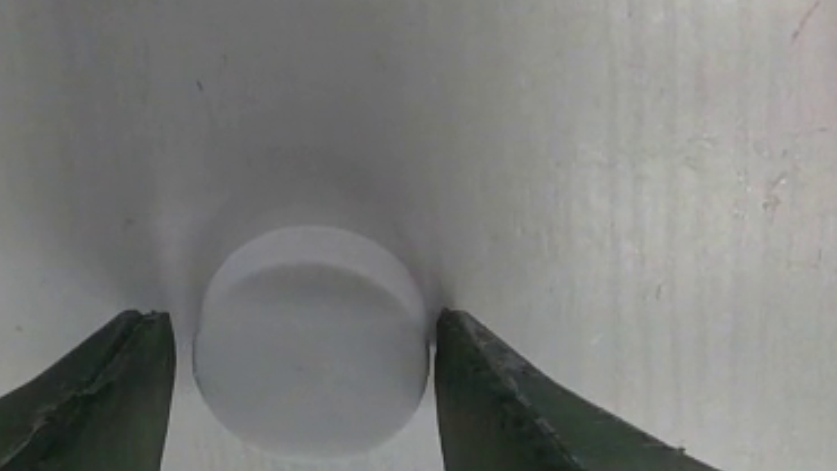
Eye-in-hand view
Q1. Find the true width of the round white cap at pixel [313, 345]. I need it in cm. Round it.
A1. approx. 4 cm

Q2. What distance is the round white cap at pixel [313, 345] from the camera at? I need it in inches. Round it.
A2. approx. 6 in

